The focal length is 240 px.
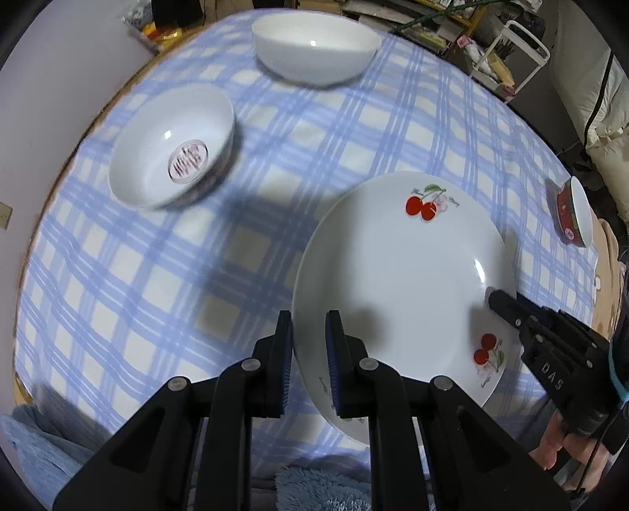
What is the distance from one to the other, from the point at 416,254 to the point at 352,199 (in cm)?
6.5

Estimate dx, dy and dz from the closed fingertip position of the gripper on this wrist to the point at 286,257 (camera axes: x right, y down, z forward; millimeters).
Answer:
(-18, -33, 51)

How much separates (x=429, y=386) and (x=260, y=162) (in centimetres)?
19.2

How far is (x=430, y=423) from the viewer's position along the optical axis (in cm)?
5.5

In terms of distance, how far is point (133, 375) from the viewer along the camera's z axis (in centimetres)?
14.3

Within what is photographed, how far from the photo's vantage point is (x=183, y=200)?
0.144 m

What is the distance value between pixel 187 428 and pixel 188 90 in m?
0.222

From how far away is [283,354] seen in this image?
8.4 cm

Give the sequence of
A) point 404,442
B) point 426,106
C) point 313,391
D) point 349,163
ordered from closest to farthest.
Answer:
point 404,442 < point 313,391 < point 349,163 < point 426,106

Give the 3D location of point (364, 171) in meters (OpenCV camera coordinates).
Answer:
(0.046, -0.073, 0.201)

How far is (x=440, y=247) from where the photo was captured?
0.544 feet

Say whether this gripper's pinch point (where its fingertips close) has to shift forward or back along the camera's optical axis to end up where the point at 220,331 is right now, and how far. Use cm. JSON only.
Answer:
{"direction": "forward", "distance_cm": 3.4}

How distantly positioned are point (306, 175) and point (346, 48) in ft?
0.406

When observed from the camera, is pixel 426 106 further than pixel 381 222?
Yes

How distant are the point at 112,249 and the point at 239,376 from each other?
0.185 m

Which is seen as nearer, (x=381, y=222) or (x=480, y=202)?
(x=381, y=222)

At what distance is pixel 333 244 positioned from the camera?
0.139 meters

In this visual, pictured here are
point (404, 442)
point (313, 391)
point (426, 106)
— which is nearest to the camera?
point (404, 442)

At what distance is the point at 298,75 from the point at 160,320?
0.248 metres

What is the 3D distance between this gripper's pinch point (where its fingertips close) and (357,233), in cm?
6.0

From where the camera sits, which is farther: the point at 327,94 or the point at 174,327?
the point at 327,94

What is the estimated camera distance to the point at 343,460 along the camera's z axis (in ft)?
0.509

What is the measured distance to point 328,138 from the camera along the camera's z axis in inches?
7.99

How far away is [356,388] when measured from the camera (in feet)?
0.224

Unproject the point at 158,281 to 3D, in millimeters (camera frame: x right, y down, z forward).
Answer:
(-120, 20, 163)

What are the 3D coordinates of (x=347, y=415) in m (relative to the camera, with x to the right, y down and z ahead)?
(0.011, 0.049, 0.063)

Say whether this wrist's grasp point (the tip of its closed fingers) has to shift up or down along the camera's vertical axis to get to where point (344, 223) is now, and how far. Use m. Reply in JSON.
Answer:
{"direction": "up", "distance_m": 0.054}
